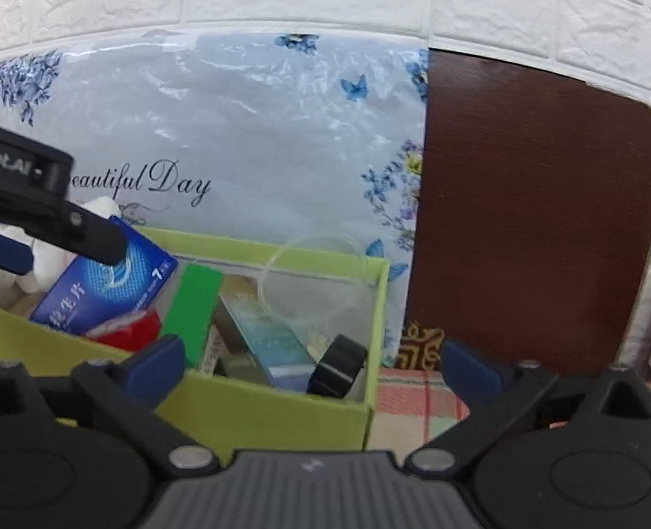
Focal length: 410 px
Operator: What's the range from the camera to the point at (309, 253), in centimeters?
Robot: 29.6 centimeters
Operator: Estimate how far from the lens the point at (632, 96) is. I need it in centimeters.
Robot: 23.6 centimeters
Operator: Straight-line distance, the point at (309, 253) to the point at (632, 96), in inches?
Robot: 11.3 inches
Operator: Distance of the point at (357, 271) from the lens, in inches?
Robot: 11.6 inches
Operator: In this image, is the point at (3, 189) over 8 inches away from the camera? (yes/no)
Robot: no
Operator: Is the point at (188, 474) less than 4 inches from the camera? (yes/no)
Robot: yes
